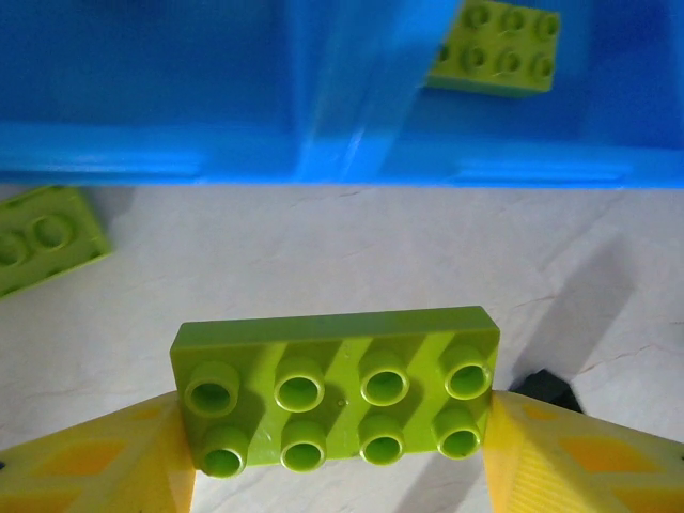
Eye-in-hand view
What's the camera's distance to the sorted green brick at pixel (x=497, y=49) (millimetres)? 170 millimetres
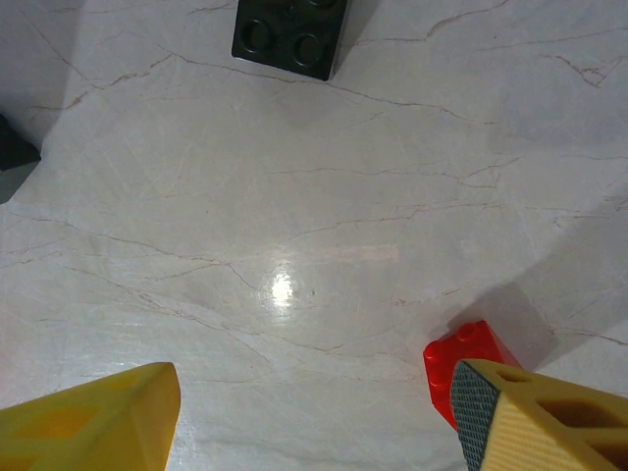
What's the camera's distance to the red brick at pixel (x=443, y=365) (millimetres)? 158 millimetres
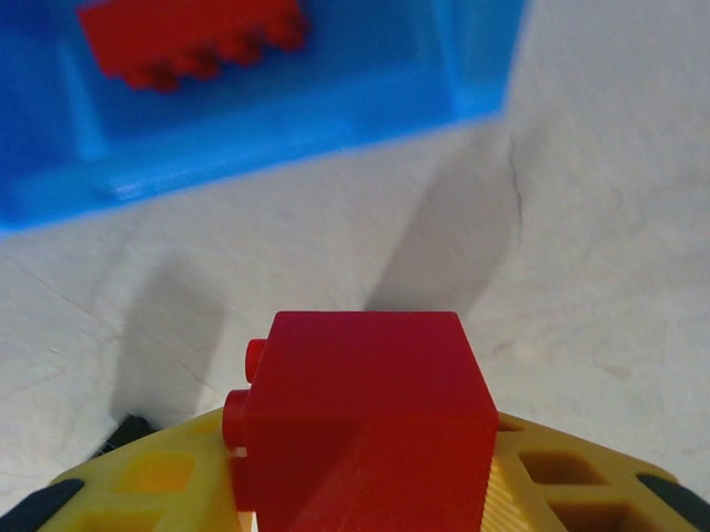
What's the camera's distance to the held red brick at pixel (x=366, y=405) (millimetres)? 64 millimetres
